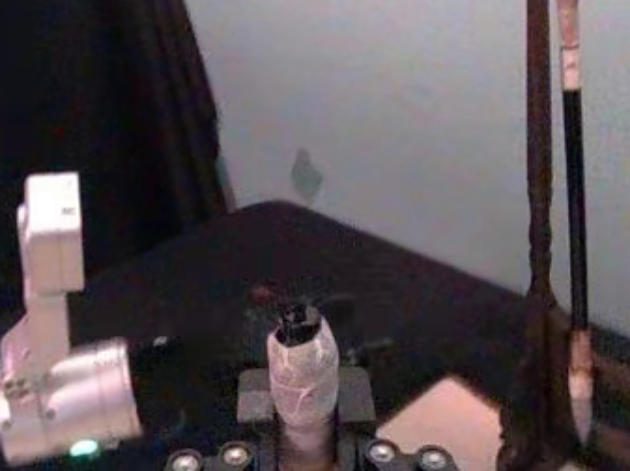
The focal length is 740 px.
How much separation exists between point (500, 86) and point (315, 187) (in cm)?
33.5

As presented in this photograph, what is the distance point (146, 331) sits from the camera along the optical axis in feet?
2.43

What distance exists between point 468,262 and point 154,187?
0.50 meters

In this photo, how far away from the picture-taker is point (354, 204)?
0.86 meters

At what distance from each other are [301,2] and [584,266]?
0.49 m

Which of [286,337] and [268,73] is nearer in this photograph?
[286,337]

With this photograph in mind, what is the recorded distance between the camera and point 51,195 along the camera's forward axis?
1.046 ft

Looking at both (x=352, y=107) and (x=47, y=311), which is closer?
(x=47, y=311)

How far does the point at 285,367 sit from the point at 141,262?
768 mm

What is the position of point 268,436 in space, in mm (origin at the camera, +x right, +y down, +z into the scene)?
(-9, 39, 149)

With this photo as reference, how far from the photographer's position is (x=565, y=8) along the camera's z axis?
336mm

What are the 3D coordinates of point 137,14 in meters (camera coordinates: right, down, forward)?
(-0.236, -0.295, 0.943)

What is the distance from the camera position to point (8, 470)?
0.59m

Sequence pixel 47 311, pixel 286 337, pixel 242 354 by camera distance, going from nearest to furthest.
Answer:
pixel 286 337 → pixel 47 311 → pixel 242 354

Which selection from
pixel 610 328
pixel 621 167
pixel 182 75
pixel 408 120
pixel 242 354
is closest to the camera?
pixel 242 354

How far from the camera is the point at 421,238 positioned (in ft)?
2.57

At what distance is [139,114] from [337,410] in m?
0.91

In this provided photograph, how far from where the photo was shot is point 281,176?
0.96 metres

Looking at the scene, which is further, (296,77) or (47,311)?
(296,77)

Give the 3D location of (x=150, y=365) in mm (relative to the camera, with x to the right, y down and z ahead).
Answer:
(-99, 77, 445)

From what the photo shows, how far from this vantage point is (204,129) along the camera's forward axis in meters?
1.04

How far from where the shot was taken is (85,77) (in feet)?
3.10

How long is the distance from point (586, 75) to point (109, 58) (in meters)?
0.64
